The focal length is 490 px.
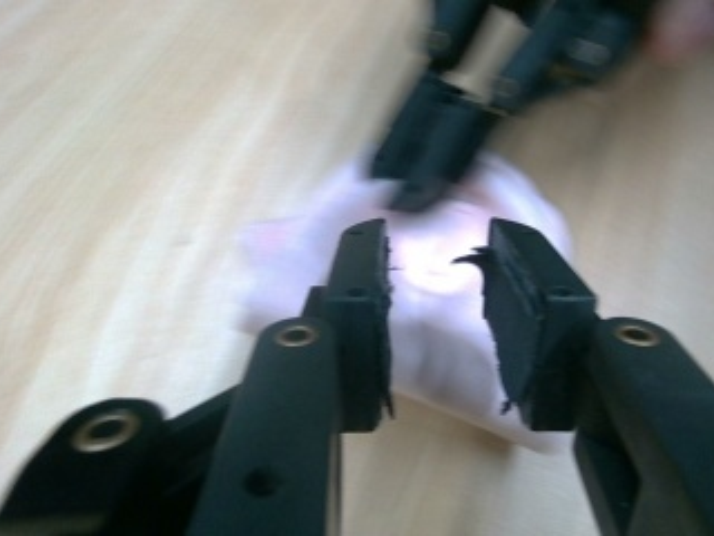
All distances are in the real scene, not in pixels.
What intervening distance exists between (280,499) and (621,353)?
4.8 cm

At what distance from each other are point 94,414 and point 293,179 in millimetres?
124

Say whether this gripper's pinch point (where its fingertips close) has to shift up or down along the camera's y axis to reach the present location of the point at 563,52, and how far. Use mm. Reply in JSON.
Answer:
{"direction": "up", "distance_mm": 57}

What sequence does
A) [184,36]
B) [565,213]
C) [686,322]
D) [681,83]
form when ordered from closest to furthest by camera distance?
[686,322], [565,213], [681,83], [184,36]

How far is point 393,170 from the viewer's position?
0.14m

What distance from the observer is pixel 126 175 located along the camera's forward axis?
18.5 centimetres

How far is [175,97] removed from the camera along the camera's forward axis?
0.658 ft

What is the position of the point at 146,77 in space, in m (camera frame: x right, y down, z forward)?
(-0.086, -0.078, 0.207)

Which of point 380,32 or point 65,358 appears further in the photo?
point 380,32

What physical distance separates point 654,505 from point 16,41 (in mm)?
278

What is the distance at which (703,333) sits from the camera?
137 mm

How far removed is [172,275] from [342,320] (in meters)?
0.11

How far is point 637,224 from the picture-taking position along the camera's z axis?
15.5 centimetres

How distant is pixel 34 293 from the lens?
0.17 m

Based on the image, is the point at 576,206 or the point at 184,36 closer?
the point at 576,206

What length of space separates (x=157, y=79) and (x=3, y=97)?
2.41 inches

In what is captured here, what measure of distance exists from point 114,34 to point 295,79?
0.09 m

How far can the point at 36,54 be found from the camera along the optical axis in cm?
21.8

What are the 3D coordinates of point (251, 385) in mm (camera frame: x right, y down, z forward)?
(-13, 15, 63)

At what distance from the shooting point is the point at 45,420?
0.482 feet

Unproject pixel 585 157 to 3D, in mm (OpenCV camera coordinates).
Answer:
(83, -40, 169)

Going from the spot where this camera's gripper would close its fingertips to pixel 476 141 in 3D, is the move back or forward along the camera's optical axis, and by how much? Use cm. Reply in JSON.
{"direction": "forward", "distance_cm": 2.2}

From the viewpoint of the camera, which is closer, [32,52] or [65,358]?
[65,358]

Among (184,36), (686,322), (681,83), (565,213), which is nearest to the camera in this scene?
(686,322)

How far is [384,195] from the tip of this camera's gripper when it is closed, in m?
0.04

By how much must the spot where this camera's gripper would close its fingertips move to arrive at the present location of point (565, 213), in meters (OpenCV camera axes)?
(0.051, -0.021, 0.050)

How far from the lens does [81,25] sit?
225 mm
